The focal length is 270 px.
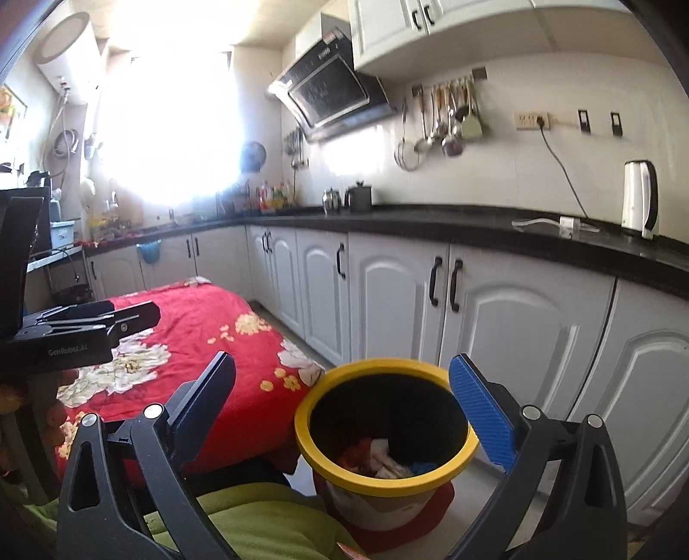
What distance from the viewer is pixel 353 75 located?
3.669 feet

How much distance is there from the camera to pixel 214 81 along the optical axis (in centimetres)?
180.6

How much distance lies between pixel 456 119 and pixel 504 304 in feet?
2.882

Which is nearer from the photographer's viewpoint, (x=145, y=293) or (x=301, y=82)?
(x=145, y=293)

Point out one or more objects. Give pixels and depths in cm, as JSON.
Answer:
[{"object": "yellow-rimmed trash bin", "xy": [386, 435], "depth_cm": 47.8}]

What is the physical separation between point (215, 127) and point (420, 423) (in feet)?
8.737

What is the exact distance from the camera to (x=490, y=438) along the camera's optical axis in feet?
0.224

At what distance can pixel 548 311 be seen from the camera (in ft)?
1.308

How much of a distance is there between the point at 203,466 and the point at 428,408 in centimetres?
37.3

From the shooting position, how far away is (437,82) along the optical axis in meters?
0.958

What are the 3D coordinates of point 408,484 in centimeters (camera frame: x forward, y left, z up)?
(21.4, -7.0, -21.5)

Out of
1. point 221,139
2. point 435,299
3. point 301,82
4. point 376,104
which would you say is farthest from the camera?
point 221,139

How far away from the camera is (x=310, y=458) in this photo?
261mm

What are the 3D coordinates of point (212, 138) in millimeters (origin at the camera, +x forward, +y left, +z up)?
(1969, 1213, 1345)

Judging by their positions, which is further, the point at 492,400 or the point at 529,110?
the point at 529,110

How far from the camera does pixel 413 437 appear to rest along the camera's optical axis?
1.457 feet

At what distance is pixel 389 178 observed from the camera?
4.560 ft

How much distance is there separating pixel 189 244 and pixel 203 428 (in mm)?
1869
